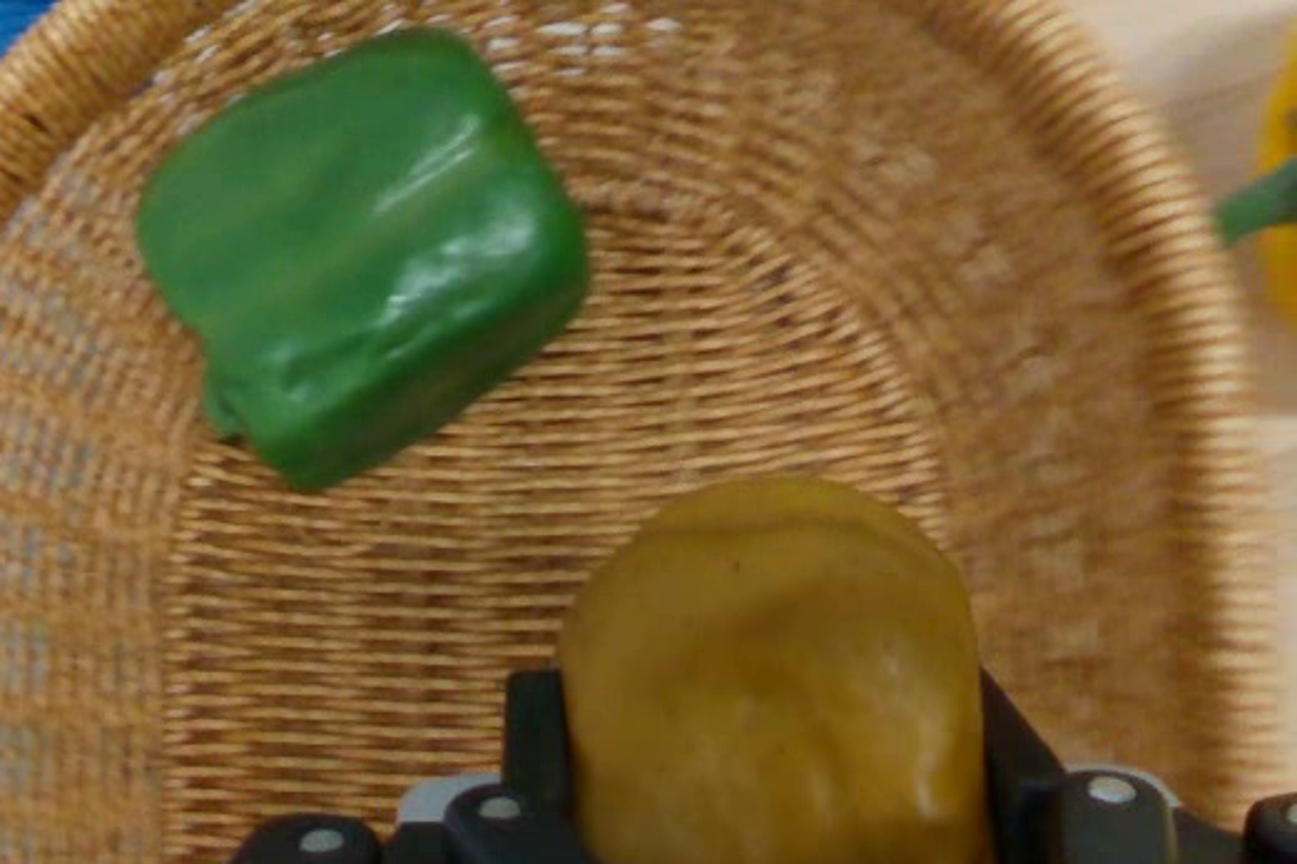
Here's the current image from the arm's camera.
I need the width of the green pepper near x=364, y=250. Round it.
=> ~7 cm
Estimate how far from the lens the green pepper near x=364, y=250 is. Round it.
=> ~27 cm
